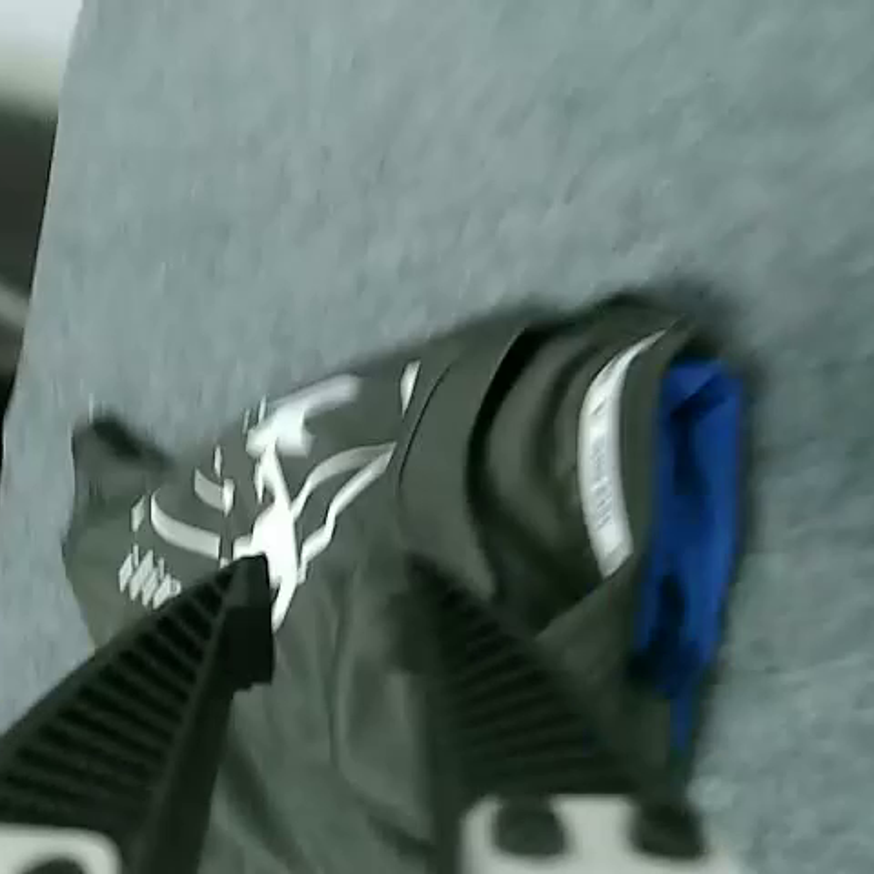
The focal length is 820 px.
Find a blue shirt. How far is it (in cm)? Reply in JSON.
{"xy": [694, 510], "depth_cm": 24.4}
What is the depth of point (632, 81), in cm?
30.9
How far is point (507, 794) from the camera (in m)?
0.080
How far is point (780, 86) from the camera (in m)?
0.279
